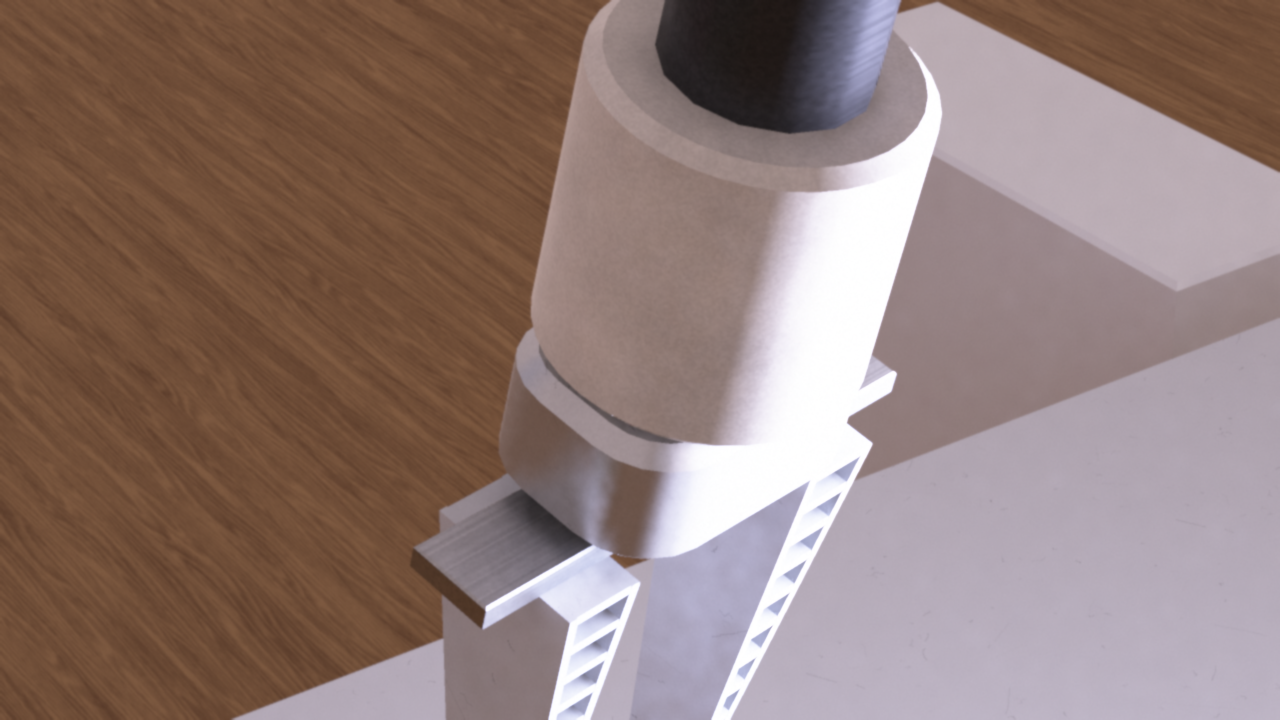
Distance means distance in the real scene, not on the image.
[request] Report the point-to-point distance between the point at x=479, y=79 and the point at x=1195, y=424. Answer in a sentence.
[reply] The segment joining the point at x=479, y=79 and the point at x=1195, y=424 has a length of 213 cm.
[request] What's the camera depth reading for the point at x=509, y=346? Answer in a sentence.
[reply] Measured from the camera, the point at x=509, y=346 is 300 cm away.
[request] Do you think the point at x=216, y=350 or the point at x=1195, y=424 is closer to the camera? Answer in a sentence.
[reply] Looking at the point at x=216, y=350 and the point at x=1195, y=424, what sits nearer the lens is the point at x=1195, y=424.
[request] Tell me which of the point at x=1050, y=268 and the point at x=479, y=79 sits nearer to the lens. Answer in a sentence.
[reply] Checking the point at x=1050, y=268 against the point at x=479, y=79, the one with less depth is the point at x=1050, y=268.
